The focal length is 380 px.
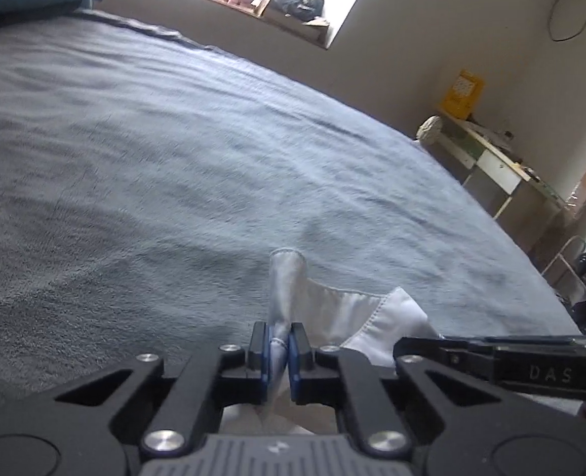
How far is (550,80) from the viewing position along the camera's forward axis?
173.5 centimetres

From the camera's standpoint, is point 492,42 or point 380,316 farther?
point 492,42

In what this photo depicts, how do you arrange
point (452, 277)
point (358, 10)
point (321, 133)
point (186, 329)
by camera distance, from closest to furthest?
point (186, 329) → point (452, 277) → point (321, 133) → point (358, 10)

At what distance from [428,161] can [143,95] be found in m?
0.96

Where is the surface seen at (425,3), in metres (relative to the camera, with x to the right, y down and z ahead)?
(0.709, -1.231, 1.629)

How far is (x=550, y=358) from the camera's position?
18.2cm

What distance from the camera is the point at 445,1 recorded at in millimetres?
1629

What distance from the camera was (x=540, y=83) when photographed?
1794 mm

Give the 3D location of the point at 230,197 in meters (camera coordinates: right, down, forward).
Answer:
(-0.067, -0.044, 0.401)

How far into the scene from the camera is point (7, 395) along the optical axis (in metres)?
0.14

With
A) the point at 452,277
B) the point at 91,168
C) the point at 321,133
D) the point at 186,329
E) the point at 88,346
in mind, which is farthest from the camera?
the point at 321,133

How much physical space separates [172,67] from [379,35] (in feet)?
4.64

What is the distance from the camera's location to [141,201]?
1.065ft

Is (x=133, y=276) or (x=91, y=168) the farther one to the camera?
(x=91, y=168)

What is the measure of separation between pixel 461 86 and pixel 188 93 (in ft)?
5.70

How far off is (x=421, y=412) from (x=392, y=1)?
2.03m

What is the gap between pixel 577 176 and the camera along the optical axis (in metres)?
1.56

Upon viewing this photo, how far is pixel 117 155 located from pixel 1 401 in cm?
28.1

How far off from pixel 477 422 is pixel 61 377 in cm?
20.3

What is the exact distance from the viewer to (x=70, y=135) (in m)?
0.35

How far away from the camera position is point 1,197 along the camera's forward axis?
0.24 metres

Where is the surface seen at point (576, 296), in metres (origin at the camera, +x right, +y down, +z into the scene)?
(1.301, 0.259, 1.366)

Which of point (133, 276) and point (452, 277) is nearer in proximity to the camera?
point (133, 276)
